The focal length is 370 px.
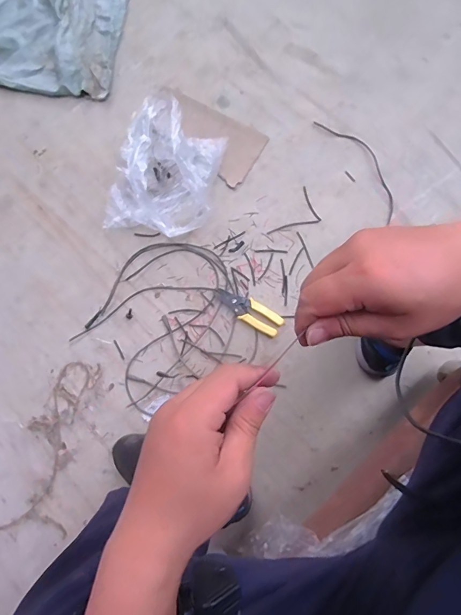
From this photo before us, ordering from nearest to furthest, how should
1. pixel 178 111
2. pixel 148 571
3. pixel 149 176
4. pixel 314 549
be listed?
pixel 148 571 → pixel 314 549 → pixel 178 111 → pixel 149 176

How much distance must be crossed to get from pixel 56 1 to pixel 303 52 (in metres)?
0.65

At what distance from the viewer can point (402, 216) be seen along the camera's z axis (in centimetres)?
86.0

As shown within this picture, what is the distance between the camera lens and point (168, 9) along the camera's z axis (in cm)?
100.4

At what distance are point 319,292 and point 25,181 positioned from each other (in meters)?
0.89

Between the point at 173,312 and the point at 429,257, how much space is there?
2.136 feet

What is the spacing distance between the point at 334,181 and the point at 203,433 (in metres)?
0.81

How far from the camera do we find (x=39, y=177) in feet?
2.90

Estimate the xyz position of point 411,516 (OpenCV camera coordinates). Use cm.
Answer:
(18.6, 21.4, 38.0)

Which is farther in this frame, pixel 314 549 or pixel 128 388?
pixel 128 388

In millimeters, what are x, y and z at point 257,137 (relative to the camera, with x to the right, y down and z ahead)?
(64, -412, 897)

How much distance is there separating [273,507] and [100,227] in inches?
27.73

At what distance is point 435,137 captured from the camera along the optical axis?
90.9 centimetres

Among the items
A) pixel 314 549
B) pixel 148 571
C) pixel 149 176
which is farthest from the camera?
pixel 149 176

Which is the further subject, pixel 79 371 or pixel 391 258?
pixel 79 371

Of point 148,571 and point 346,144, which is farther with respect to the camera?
point 346,144

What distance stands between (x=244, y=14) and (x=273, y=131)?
367mm

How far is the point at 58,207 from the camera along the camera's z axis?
866mm

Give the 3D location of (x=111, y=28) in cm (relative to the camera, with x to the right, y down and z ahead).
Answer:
(-30.8, -72.0, 95.7)

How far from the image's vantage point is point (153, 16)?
3.308 ft

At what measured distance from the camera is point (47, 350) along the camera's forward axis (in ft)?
2.64

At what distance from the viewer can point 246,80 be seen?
934 mm

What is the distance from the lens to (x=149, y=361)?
2.623 feet
